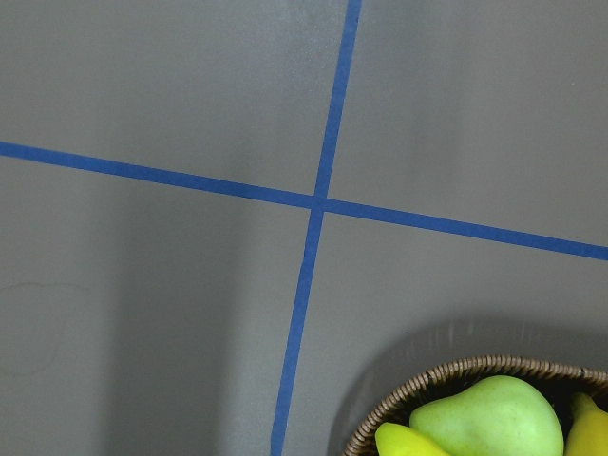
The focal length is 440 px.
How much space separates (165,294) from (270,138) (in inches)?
5.41

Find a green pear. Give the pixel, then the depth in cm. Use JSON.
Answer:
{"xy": [486, 425], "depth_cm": 26.3}

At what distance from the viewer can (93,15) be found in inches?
12.41

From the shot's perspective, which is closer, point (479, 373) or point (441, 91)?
point (479, 373)

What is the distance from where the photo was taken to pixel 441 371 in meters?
0.291

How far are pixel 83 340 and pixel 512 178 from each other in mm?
337

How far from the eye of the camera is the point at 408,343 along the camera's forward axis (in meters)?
0.325

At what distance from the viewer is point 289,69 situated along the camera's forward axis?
1.049 ft

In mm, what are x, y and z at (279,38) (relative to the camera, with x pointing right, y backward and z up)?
(-18, -319, 137)

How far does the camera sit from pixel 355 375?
324mm

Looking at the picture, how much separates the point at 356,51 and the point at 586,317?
0.862ft

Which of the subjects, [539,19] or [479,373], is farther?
[539,19]

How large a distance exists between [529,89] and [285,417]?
11.92 inches

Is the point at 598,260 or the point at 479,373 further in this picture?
the point at 598,260

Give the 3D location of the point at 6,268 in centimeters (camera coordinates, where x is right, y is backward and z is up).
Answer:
(-21.5, -31.6, -3.0)

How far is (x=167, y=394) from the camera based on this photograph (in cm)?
32.0

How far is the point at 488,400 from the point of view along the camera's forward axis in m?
0.267

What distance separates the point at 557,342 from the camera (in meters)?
0.328
